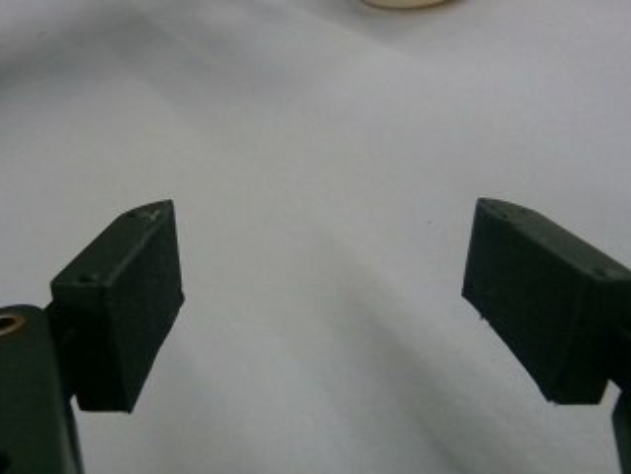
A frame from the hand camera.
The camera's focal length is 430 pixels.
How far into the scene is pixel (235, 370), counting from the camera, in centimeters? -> 15.5 cm
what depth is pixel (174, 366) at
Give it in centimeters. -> 16.1 cm
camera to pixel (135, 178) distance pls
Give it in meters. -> 0.230 m
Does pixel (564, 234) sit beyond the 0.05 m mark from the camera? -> Yes
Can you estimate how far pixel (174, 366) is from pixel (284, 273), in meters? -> 0.056 m
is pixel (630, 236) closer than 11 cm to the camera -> No
